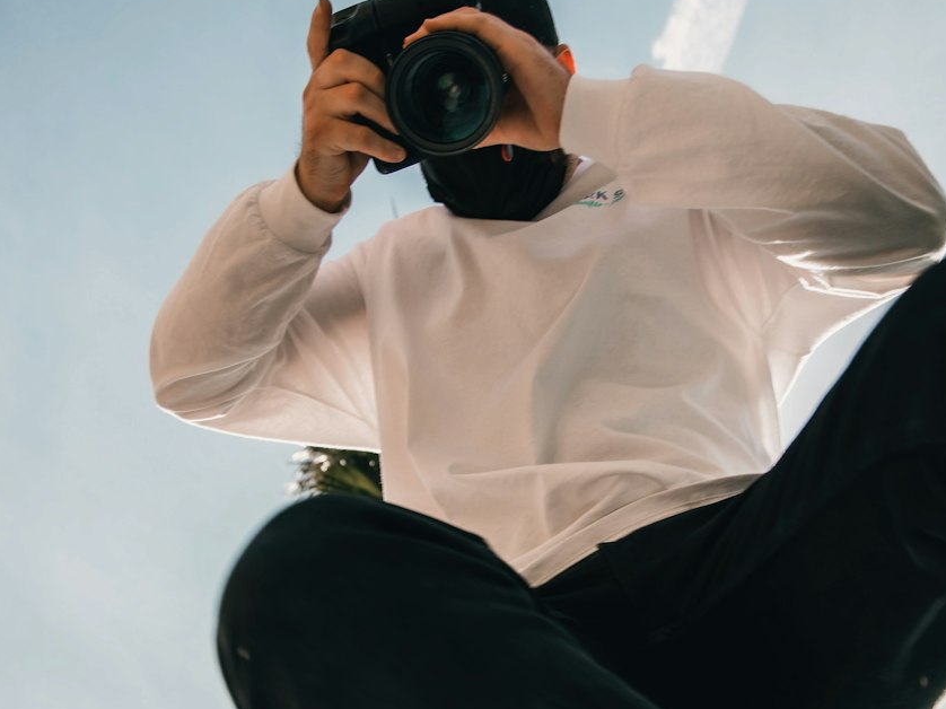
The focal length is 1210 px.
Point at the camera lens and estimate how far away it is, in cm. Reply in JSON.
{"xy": [446, 92], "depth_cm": 84.7}
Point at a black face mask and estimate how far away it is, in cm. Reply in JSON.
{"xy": [496, 181], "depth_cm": 102.8}
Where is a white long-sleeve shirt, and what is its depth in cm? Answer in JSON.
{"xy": [565, 316], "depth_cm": 91.6}
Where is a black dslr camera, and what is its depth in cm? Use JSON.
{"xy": [426, 69], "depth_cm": 84.2}
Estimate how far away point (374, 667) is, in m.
0.563
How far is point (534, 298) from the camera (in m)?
0.962
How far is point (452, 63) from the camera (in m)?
0.842
